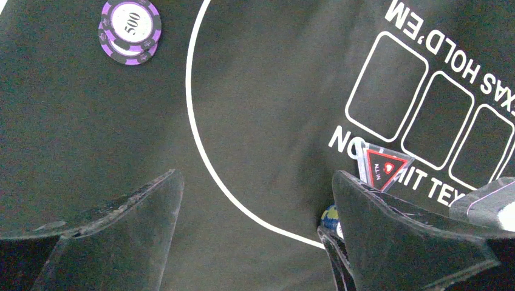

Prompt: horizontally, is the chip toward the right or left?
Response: left

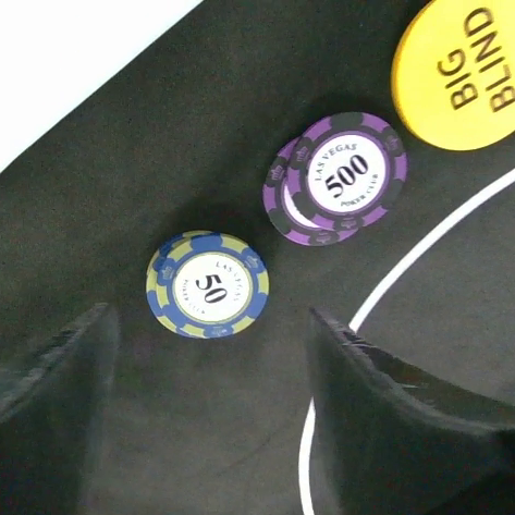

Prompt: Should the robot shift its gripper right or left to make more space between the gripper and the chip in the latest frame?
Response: left

